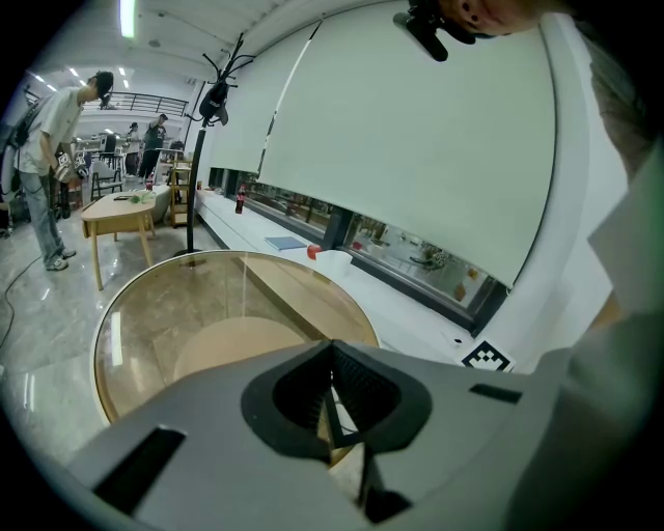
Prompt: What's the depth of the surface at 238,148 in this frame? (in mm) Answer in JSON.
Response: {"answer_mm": 1297}

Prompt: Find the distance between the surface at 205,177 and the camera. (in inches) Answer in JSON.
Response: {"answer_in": 76.3}

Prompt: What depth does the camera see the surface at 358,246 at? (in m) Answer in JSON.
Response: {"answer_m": 1.008}

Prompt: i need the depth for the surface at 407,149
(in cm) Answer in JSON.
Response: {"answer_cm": 56.4}

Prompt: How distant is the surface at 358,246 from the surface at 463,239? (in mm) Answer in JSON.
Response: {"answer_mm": 605}

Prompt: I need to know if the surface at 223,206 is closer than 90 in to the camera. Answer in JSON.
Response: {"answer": true}

